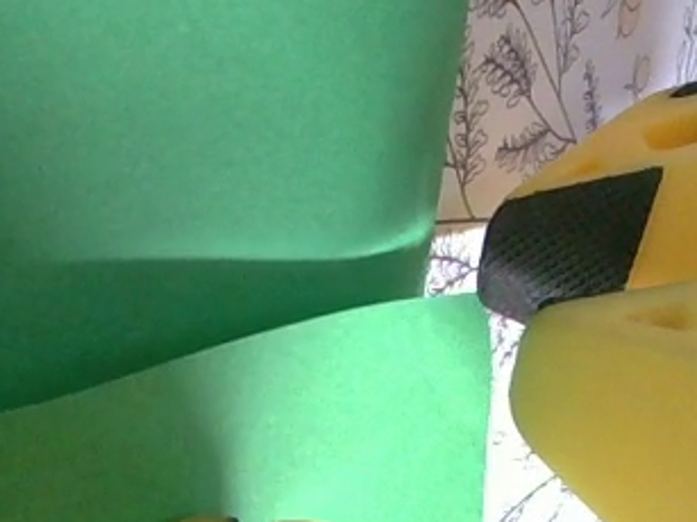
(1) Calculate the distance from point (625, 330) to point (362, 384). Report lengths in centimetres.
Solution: 3.5
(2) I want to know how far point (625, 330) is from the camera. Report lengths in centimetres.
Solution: 8.7
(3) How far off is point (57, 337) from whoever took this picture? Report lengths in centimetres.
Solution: 7.7
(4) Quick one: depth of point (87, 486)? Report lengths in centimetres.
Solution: 8.1
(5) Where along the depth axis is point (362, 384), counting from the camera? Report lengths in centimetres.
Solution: 11.0
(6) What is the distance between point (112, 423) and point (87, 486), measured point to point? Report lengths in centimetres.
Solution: 0.6
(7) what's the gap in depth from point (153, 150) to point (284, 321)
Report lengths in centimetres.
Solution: 2.3
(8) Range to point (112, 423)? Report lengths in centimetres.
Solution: 8.2
